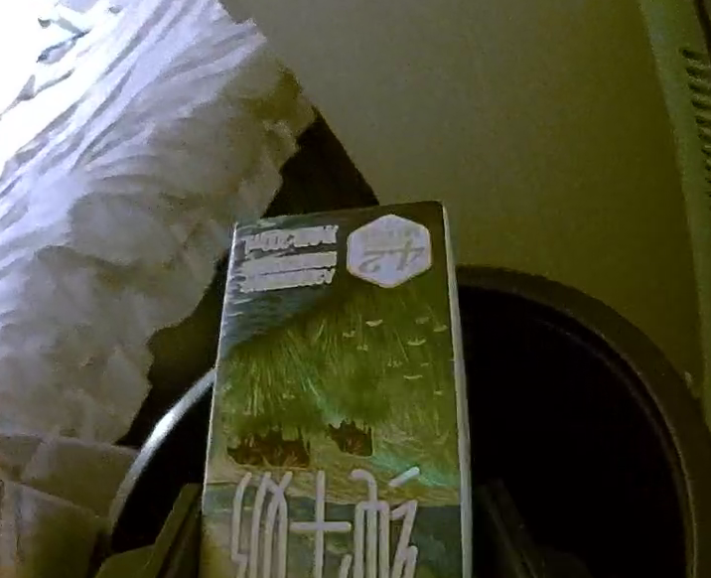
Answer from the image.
Along the camera's viewing axis, the spot at [309, 360] is 11.3 cm out.
In the real scene, the spot at [347, 180] and the spot at [249, 192] are separated by 24.6 cm, point to point.
In camera coordinates, the spot at [198, 216] has a depth of 71.9 cm.
In this photo, of the spot at [347, 180] and the spot at [249, 192], the more distant one is the spot at [347, 180].
Out of the spot at [606, 181] and the spot at [51, 322], closest to the camera is the spot at [606, 181].
The spot at [41, 445] lies at roughly 34.3 cm from the camera.
